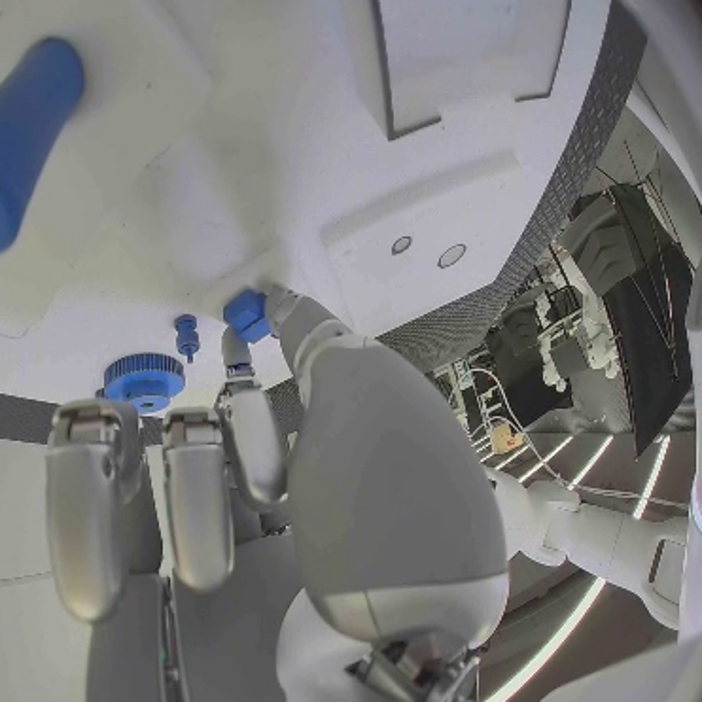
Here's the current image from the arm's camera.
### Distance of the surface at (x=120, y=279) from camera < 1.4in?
no

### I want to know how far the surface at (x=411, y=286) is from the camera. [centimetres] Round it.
19cm

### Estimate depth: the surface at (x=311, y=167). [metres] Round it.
0.09m

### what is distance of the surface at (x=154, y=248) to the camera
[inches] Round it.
3in

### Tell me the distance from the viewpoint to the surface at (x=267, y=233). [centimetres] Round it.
11cm

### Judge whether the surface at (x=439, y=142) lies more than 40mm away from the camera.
yes

